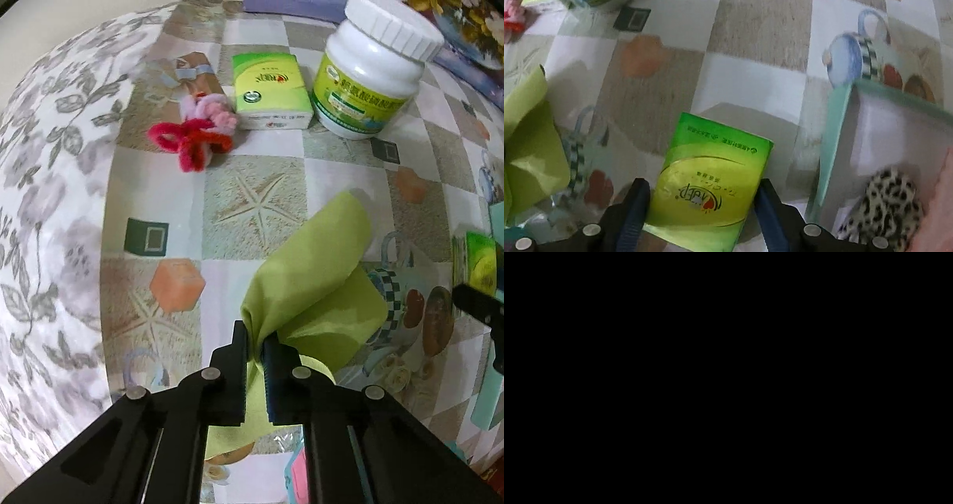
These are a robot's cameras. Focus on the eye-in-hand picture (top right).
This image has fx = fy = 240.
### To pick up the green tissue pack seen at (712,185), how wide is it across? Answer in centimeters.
4.3 centimeters

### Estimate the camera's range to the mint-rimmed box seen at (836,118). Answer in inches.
4.0 inches

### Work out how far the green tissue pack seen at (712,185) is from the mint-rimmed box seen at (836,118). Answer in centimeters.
6.6 centimeters

